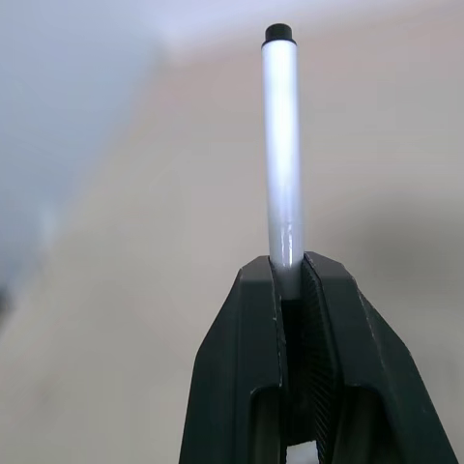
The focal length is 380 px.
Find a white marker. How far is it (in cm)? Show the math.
Pixel: (279, 48)
Edges: (278, 24), (287, 298)
Size in pixels = sqrt((287 - 278)**2 + (298 - 24)**2) = 274 px
Actual size ~ 7.1 cm
Depth = focal length * actual size / size in pixels = 380 * 7.1 / 274 = 9.8 cm
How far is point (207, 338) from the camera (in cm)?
6.8
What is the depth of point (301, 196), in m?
0.099
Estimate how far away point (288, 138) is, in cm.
9.7
